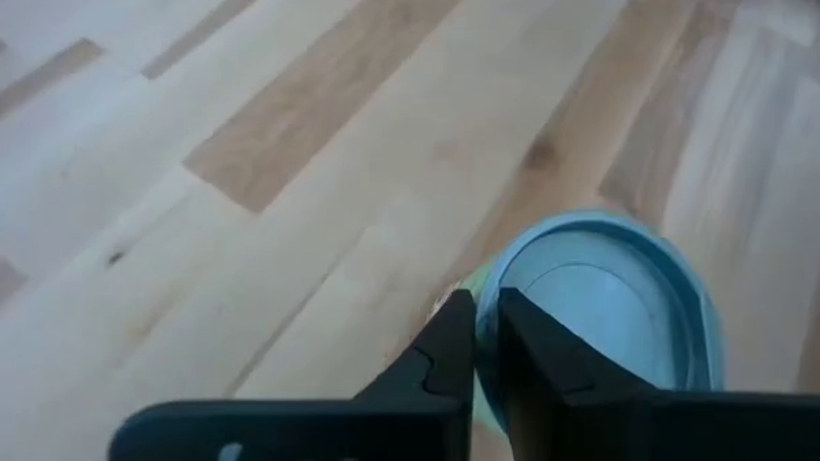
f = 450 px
Question: What is the Euclidean distance from the gripper fingertips to the silvery lid at (595, 300)? Answer in a sentence.
Answer: The silvery lid at (595, 300) lies roughly 1.3 in from the fingertips.

